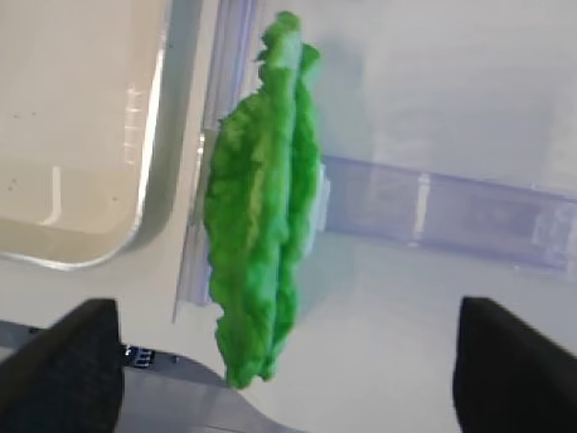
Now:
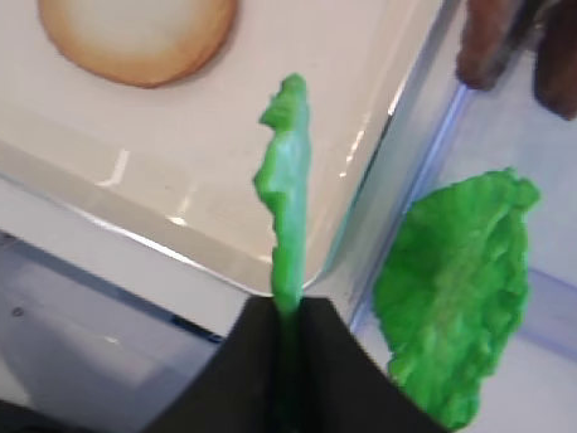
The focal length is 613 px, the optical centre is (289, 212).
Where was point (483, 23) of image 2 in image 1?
out of view
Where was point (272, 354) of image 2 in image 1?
on the gripper
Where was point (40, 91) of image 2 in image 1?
out of view
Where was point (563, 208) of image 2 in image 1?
[381, 91]
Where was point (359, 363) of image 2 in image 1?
on the gripper
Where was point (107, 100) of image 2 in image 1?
out of view
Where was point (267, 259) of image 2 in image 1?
[89, 229]
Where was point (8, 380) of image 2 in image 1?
out of view
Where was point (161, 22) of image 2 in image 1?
out of view
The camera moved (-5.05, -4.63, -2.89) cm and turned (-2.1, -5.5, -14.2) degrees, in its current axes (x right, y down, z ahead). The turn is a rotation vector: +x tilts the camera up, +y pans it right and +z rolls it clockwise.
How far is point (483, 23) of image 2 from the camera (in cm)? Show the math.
In image 1: out of view, so can't triangulate
Depth ~ 20.6 cm
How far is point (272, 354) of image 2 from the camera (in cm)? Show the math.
In image 1: it moves with the camera, so can't triangulate
Depth ~ 9.9 cm
